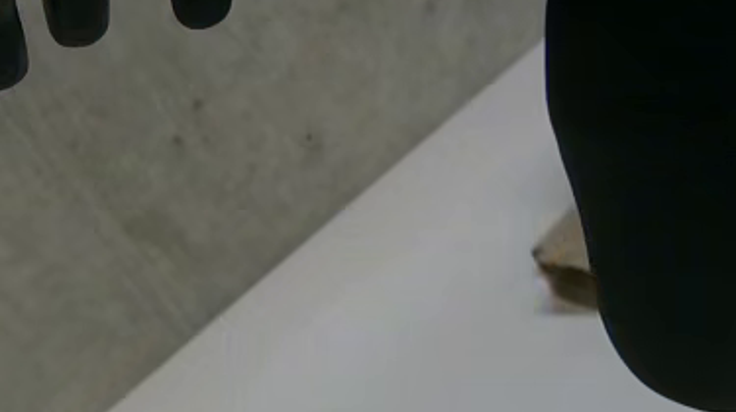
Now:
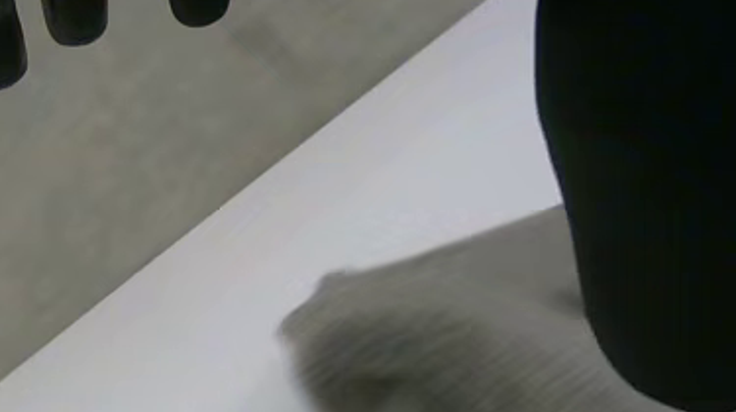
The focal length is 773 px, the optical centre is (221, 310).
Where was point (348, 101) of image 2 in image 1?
[250, 282]
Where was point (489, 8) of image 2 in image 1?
[380, 188]
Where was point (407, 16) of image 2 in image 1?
[301, 199]
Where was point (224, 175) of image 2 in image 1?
[126, 364]
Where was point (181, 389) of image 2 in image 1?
out of view
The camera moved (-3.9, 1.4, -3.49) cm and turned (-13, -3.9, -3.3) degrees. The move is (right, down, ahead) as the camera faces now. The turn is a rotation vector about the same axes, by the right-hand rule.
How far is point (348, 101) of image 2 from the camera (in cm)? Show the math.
Match in image 1: (250, 282)
Lens distortion: small
Corrected for the turn = (250, 282) rotated by (13, 3.9, 3.3) degrees = (312, 105)
Disparity in x = 312 - 348 = -36 px
Pixels from centre = 312 - 221 = 91 px
Depth = (focal length * move right - pixels from centre * move ahead) / disparity = (773 * (-3.9) - 91 * (-3.49)) / (-36) = (-3014.7 - (-317.59)) / (-36) = -2697.11 / (-36) = 74.9 cm
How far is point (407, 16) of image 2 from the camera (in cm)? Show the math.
Match in image 1: (301, 199)
Lens distortion: small
Corrected for the turn = (301, 199) rotated by (13, 3.9, 3.3) degrees = (373, 15)
Disparity in x = 373 - 407 = -34 px
Pixels from centre = 373 - 221 = 152 px
Depth = (focal length * move right - pixels from centre * move ahead) / disparity = (773 * (-3.9) - 152 * (-3.49)) / (-34) = (-3014.7 - (-530.48)) / (-34) = -2484.22 / (-34) = 73.1 cm
